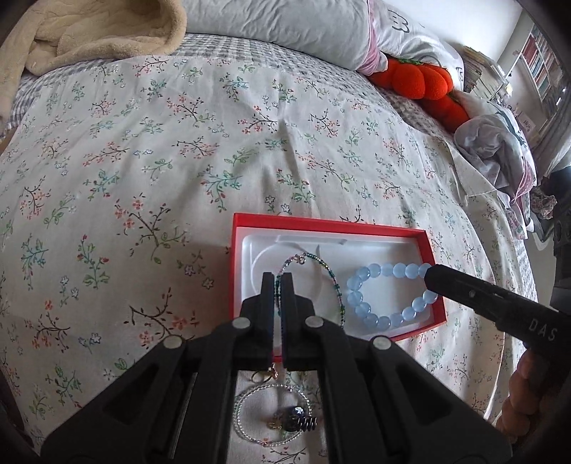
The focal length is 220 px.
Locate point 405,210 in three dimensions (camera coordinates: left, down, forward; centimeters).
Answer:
(-18.3, -2.0, 27.1)

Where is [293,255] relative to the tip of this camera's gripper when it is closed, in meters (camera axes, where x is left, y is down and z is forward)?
(-0.013, -0.013, 0.027)

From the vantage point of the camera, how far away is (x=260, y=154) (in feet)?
0.818

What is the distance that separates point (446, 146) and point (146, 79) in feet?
2.166

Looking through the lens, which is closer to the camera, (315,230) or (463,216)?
(315,230)

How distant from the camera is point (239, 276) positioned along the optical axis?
0.441 ft

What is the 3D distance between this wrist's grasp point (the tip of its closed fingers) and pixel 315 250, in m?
0.048

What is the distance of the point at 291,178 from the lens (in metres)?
0.236

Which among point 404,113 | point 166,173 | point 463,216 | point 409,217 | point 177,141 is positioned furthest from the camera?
point 404,113

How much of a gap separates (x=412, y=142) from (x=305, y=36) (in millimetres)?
390

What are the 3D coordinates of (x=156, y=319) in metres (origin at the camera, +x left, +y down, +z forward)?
(0.088, 0.070, 0.134)

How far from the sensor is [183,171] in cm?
20.8

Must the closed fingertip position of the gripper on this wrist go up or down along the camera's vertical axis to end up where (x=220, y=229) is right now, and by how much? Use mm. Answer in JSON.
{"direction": "up", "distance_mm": 31}

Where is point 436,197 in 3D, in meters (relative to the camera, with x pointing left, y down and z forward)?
(-0.304, -0.051, 0.333)

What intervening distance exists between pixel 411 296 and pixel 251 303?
0.147 metres

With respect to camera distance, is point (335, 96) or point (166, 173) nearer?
point (166, 173)

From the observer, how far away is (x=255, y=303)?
0.094m

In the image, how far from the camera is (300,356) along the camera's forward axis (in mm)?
65

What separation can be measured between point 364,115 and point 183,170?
332 millimetres

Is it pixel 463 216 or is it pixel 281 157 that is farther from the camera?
pixel 463 216

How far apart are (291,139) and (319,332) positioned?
0.857ft

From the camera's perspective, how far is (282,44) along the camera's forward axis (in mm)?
470

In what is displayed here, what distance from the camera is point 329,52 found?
0.462 m

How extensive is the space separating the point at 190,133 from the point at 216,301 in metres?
0.213

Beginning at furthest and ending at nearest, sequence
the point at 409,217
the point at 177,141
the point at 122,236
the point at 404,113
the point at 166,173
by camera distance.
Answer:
1. the point at 404,113
2. the point at 409,217
3. the point at 177,141
4. the point at 166,173
5. the point at 122,236

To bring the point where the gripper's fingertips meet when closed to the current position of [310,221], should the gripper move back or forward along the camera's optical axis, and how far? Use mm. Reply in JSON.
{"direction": "forward", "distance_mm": 21}

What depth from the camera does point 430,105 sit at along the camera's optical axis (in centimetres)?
56.1
